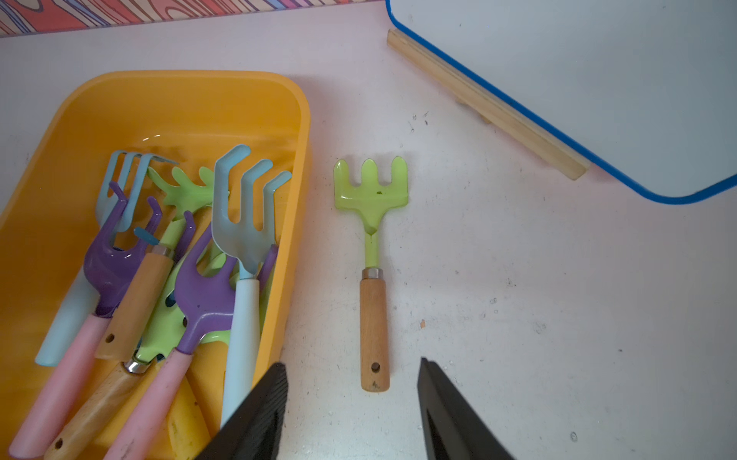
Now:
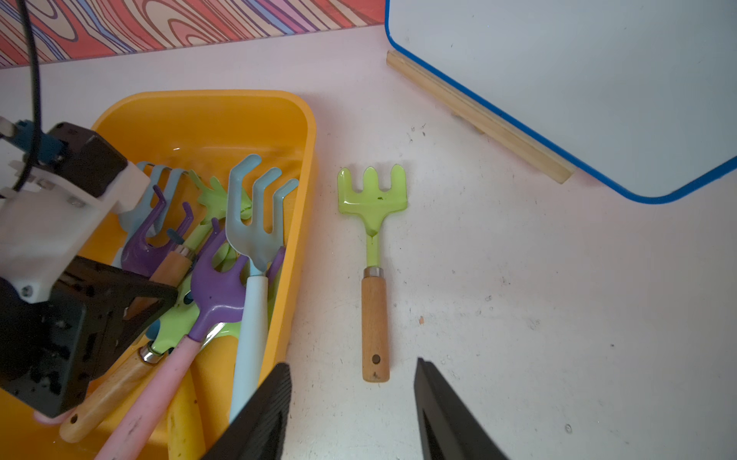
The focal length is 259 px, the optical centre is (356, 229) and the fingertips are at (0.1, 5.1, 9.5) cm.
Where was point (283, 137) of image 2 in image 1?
[274, 124]
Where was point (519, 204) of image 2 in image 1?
[526, 201]
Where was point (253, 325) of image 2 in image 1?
[244, 332]
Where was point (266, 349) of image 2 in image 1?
[259, 356]
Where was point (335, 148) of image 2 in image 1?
[331, 137]
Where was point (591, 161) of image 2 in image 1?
[608, 157]
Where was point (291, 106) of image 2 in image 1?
[282, 90]
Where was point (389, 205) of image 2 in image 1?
[388, 200]
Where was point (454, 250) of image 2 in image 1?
[457, 249]
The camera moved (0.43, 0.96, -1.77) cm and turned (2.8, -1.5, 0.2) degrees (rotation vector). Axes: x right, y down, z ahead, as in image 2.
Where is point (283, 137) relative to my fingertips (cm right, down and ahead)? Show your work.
In image 1: (274, 124)
Lens distortion: small
Without the rotation = (274, 124) rotated by (-2.8, 1.5, -0.2) degrees = (282, 139)
Parallax in y = 139 - 137 = 2 px, too small to triangulate
Estimated depth ≈ 29.8 cm
Right of the camera ≈ -8.4 cm
Down from the camera ≈ -9.9 cm
From the fingertips = (right, down, depth) - fingertips = (-8.4, -9.9, 29.8) - (0.1, 5.1, 9.5) = (-8.5, -15.0, 20.3) cm
If I closed now, would that point be between the fingertips? no
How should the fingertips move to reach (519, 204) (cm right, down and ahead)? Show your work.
In image 1: (526, 201)
Lens distortion: small
Without the rotation = (526, 201) rotated by (-2.8, 1.5, -0.2) degrees = (535, 213)
Parallax in x = 535 - 519 = 16 px
Pixels from centre = 535 - 356 = 179 px
Depth = (focal length · move right - pixels from centre · move ahead) / parallax = (259 · 0.43 - 179 · (-1.77)) / 16 = (111.37 - (-316.83)) / 16 = 428.2 / 16 = 26.8 cm
Right of the camera ≈ 16.9 cm
Down from the camera ≈ -2.4 cm
From the fingertips = (right, down, depth) - fingertips = (16.9, -2.4, 26.8) - (0.1, 5.1, 9.5) = (16.8, -7.5, 17.3) cm
If I closed now, would that point be between the fingertips? no
